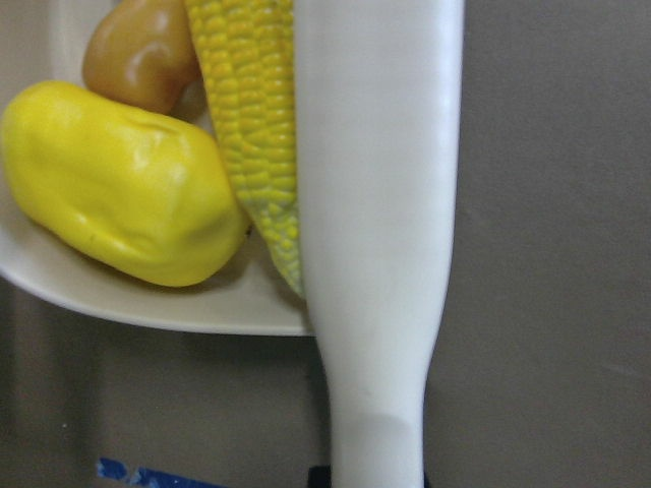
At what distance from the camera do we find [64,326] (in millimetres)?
249

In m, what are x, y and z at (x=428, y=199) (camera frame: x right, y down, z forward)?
(0.026, -0.011, 0.120)

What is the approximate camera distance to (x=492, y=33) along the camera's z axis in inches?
6.75

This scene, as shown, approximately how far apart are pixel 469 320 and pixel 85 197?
0.145 m

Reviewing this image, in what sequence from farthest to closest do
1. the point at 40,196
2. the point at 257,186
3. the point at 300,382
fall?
the point at 300,382
the point at 40,196
the point at 257,186

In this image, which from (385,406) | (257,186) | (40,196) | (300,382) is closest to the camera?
(385,406)

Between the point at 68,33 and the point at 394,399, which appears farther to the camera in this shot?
the point at 68,33

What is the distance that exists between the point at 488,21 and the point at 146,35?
0.406 ft

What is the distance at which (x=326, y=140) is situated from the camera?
4.77 inches

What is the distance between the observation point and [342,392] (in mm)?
125

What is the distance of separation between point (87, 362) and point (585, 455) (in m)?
0.232

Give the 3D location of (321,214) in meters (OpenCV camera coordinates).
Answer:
(-0.001, -0.008, 0.124)

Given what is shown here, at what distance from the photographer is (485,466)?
18.2cm

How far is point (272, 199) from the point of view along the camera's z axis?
14.1 centimetres

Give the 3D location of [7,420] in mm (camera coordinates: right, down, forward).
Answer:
(-183, 102, 269)

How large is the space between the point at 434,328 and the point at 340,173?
4.9 centimetres

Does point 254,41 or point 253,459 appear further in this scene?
point 253,459

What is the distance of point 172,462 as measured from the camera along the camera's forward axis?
0.231m

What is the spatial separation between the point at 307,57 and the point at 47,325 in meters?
0.217

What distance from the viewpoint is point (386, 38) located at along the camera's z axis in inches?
4.50

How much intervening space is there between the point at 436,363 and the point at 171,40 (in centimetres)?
15.7

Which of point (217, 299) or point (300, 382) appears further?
point (300, 382)

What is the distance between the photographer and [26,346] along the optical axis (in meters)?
0.259
